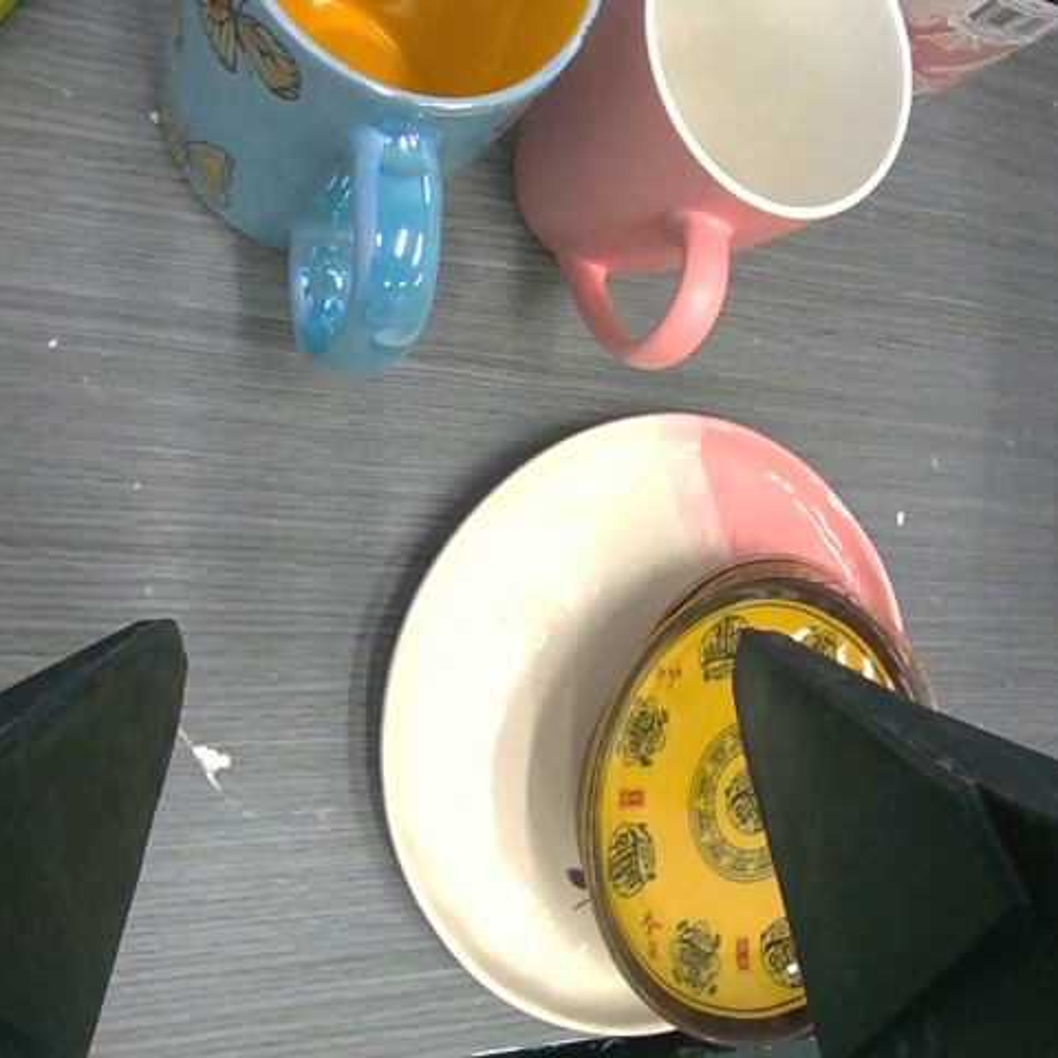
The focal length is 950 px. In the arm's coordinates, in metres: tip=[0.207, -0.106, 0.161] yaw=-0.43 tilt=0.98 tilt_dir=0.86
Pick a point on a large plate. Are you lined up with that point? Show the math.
Large plate: pixel (668, 494)
Where the gripper would land, going straight down: (271, 615)
Offset right in the image ≈ 0.133 m
Offset up in the image ≈ 0.040 m
Image right, in the arm's axes = (cos(yaw), sin(yaw)) = (cos(-0.43), sin(-0.43)) = (0.909, -0.417)
Image up, in the arm's axes = (-sin(yaw), cos(yaw)) = (0.417, 0.909)
Move = offset right * image right + offset up * image up = 0.133 * (0.909, -0.417) + 0.040 * (0.417, 0.909) = (0.138, -0.019) m
New position = tip + move = (0.207, -0.106) + (0.138, -0.019) = (0.345, -0.125) m
Length of the move = sqrt(0.138^2 + (-0.019)^2) = 0.139 m
Lined up (within 0.02 m)? 0.139 >= 0.02, so no
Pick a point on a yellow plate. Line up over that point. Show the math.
Yellow plate: pixel (675, 854)
Where the gripper would land, going straight down: (271, 615)
Offset right in the image ≈ 0.126 m
Offset up in the image ≈ -0.079 m
Image right, in the arm's axes = (cos(yaw), sin(yaw)) = (cos(-0.43), sin(-0.43)) = (0.909, -0.417)
Image up, in the arm's axes = (-sin(yaw), cos(yaw)) = (0.417, 0.909)
Move = offset right * image right + offset up * image up = 0.126 * (0.909, -0.417) + (-0.079) * (0.417, 0.909) = (0.082, -0.124) m
New position = tip + move = (0.207, -0.106) + (0.082, -0.124) = (0.289, -0.230) m
Length of the move = sqrt(0.082^2 + (-0.124)^2) = 0.149 m
Lined up already (within 0.02 m)? 0.149 >= 0.02, so no
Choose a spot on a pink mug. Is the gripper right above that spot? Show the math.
Pink mug: pixel (748, 115)
Where the gripper would land, going straight down: (271, 615)
Offset right in the image ≈ 0.127 m
Offset up in the image ≈ 0.148 m
Image right, in the arm's axes = (cos(yaw), sin(yaw)) = (cos(-0.43), sin(-0.43)) = (0.909, -0.417)
Image up, in the arm's axes = (-sin(yaw), cos(yaw)) = (0.417, 0.909)
Move = offset right * image right + offset up * image up = 0.127 * (0.909, -0.417) + 0.148 * (0.417, 0.909) = (0.177, 0.082) m
New position = tip + move = (0.207, -0.106) + (0.177, 0.082) = (0.384, -0.024) m
Length of the move = sqrt(0.177^2 + 0.082^2) = 0.195 m
Lined up (within 0.02 m)? 0.195 >= 0.02, so no
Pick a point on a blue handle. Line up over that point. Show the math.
Blue handle: pixel (364, 236)
Where the gripper would land, going straight down: (271, 615)
Offset right in the image ≈ -0.001 m
Offset up in the image ≈ 0.082 m
Image right, in the arm's axes = (cos(yaw), sin(yaw)) = (cos(-0.43), sin(-0.43)) = (0.909, -0.417)
Image up, in the arm's axes = (-sin(yaw), cos(yaw)) = (0.417, 0.909)
Move = offset right * image right + offset up * image up = -0.001 * (0.909, -0.417) + 0.082 * (0.417, 0.909) = (0.033, 0.075) m
New position = tip + move = (0.207, -0.106) + (0.033, 0.075) = (0.240, -0.031) m
Length of the move = sqrt(0.033^2 + 0.075^2) = 0.082 m
Lined up already (within 0.02 m)? 0.082 >= 0.02, so no
